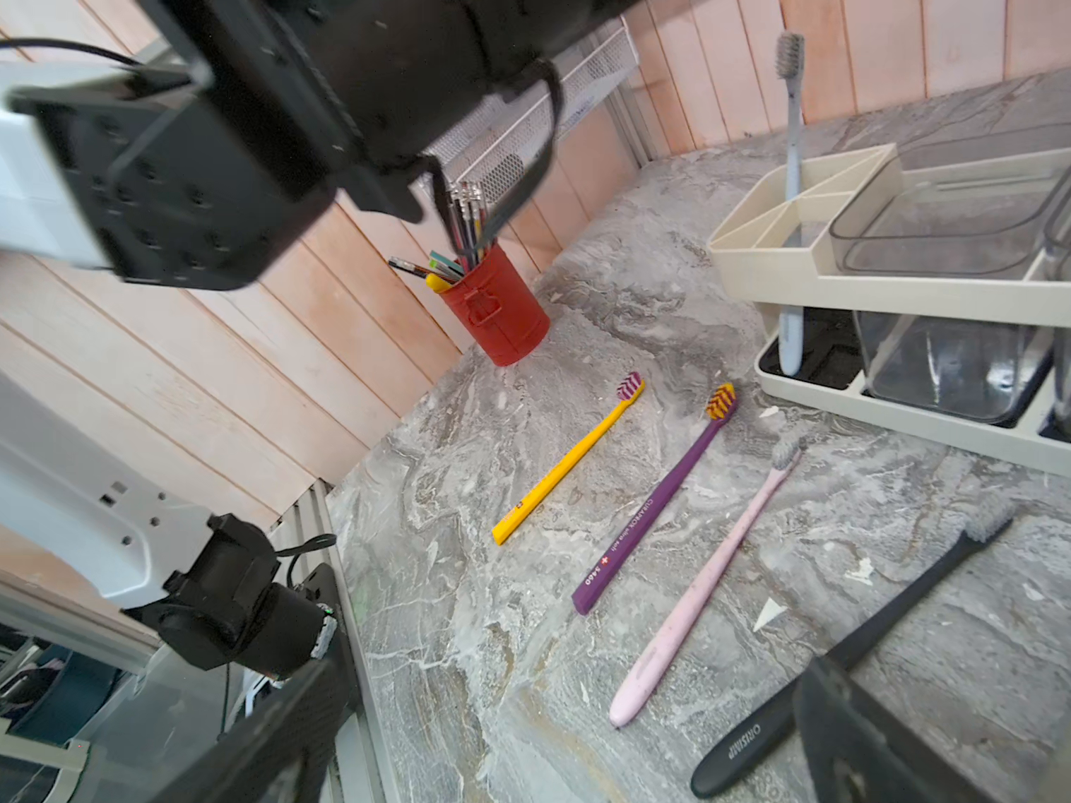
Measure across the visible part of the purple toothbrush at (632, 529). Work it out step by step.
Physical size ≈ 18.2 cm
Endpoints: (576, 609), (733, 388)
Size in pixels = √((733 - 576)² + (609 - 388)²) = 271 px
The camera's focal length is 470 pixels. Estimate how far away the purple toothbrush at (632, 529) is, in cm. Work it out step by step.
Depth = focal length × physical size / size in pixels = 470 × 18.2 / 271 = 31.6 cm
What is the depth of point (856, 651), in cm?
21.1
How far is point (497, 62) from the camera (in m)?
0.15
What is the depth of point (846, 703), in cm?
7.9
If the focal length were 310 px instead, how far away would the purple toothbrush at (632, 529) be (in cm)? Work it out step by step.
Depth = focal length × physical size / size in pixels = 310 × 18.2 / 271 = 20.8 cm
